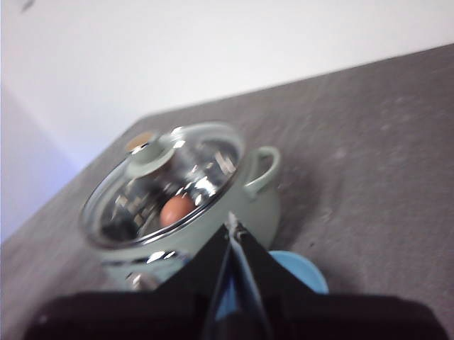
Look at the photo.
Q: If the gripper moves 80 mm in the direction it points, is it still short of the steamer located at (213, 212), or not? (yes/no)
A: yes
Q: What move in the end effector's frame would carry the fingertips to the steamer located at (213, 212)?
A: 0.8 in to the left, then 3.5 in down, then 7.0 in forward
